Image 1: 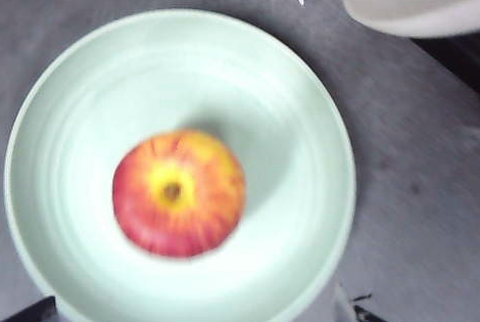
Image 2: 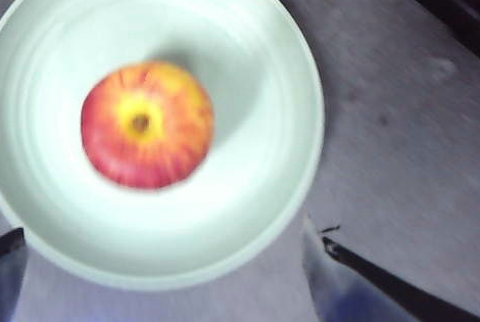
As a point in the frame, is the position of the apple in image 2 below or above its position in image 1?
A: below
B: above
B: above
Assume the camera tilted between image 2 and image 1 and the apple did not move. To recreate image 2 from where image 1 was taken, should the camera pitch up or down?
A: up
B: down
B: down
